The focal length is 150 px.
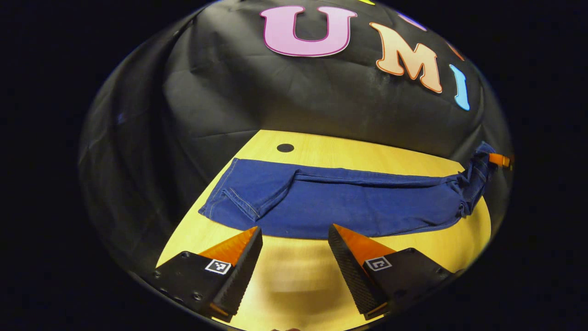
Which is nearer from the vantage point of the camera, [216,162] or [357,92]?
[357,92]

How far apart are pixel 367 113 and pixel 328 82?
17.6cm

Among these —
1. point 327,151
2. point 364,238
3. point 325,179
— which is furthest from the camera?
point 327,151

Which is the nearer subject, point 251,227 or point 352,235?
point 352,235

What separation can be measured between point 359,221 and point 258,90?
514 mm

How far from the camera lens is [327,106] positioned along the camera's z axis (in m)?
0.44

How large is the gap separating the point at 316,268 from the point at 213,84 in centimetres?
66.2

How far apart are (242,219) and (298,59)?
1.641 feet

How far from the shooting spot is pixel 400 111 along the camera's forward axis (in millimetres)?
382

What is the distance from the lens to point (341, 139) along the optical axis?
51.5 centimetres

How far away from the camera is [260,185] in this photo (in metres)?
0.30

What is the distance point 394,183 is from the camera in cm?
30.5

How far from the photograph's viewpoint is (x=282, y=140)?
0.50m

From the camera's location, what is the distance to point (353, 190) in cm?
30.4

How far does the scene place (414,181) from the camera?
0.30m

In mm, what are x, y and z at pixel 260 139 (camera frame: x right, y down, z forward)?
(-119, -120, 505)

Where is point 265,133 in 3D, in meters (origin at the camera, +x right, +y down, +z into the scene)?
(-0.107, -0.152, 0.541)

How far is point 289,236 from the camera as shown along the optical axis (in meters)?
0.22

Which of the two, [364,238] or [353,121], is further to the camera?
[353,121]

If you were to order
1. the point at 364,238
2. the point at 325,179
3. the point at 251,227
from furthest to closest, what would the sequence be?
the point at 325,179
the point at 251,227
the point at 364,238

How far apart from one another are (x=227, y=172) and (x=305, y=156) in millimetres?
220

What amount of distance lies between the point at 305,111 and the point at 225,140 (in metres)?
0.34

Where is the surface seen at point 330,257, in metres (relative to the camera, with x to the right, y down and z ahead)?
(0.058, 0.159, 0.186)
